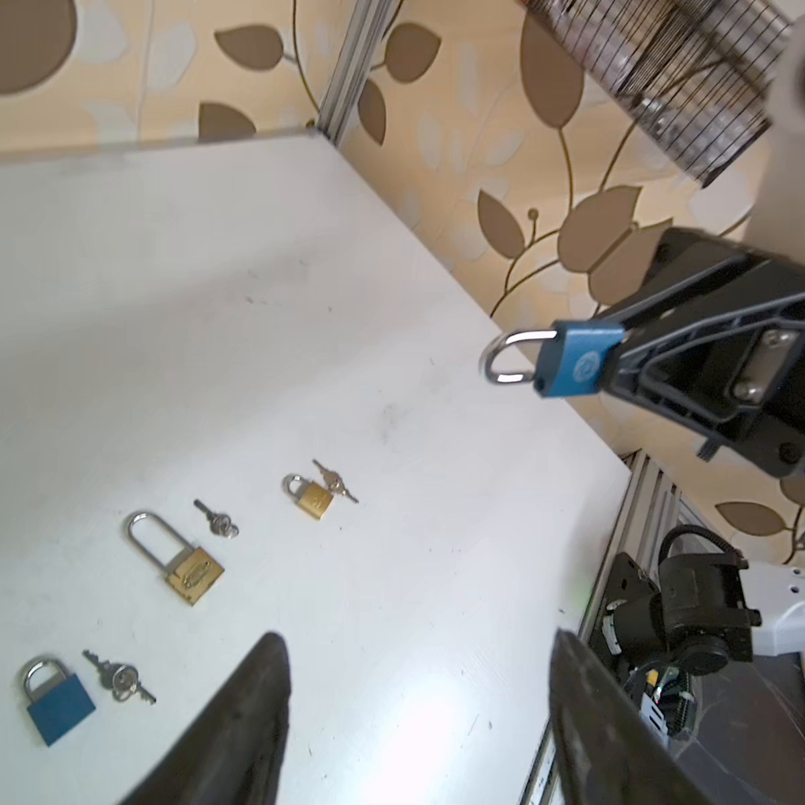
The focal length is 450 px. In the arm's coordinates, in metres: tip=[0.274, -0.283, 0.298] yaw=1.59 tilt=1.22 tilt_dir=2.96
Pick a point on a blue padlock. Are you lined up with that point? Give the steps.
Blue padlock: at (582, 359)
Spot straight below the gripper: (204, 762)
Offset right in the image: about 0.045 m
Offset up in the image: about 0.079 m
Image right, in the arm's axes = (cos(yaw), sin(yaw)) = (cos(1.59), sin(1.59)) = (-0.019, 1.000)
Image up, in the arm's axes = (-sin(yaw), cos(yaw)) = (-1.000, -0.019)
Move = offset right * image right + offset up * image up = 0.045 * (-0.019, 1.000) + 0.079 * (-1.000, -0.019) = (-0.080, 0.043) m
Target = tip + move = (0.274, -0.283) + (-0.080, 0.043) = (0.194, -0.240) m
Distance to move = sqrt((-0.080)^2 + 0.043^2) = 0.091 m
Lined up (within 0.02 m)? 0.091 >= 0.02, so no
